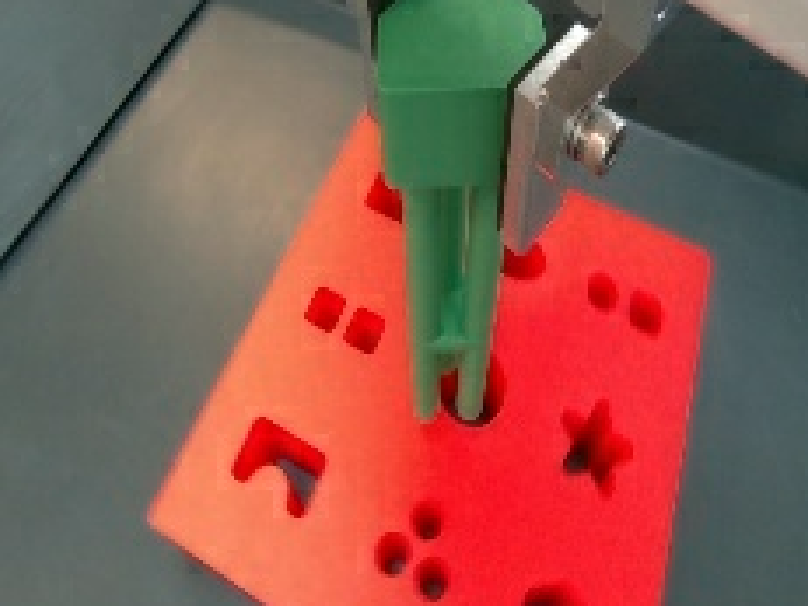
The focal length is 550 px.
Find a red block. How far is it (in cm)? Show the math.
Location: (515, 562)
Endpoints: (248, 335), (670, 530)
Apparent size = √((670 - 248)² + (530 - 335)²) = 465 px
True size ≈ 22.6 cm
Distance from the camera = focal length · true size / apparent size = 550 · 22.6 / 465 = 26.7 cm
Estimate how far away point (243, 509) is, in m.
0.259
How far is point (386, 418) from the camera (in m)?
0.279
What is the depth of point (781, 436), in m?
0.330
